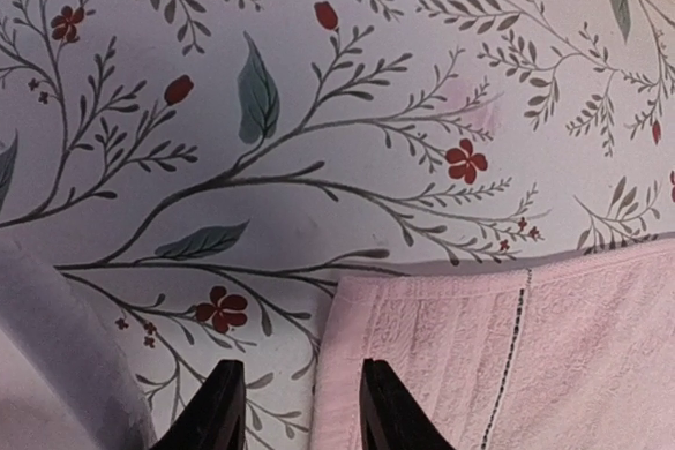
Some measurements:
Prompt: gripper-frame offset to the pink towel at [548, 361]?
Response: right: 10.0 centimeters, down: 3.5 centimeters and forward: 2.0 centimeters

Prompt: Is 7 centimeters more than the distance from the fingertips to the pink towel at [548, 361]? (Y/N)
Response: N

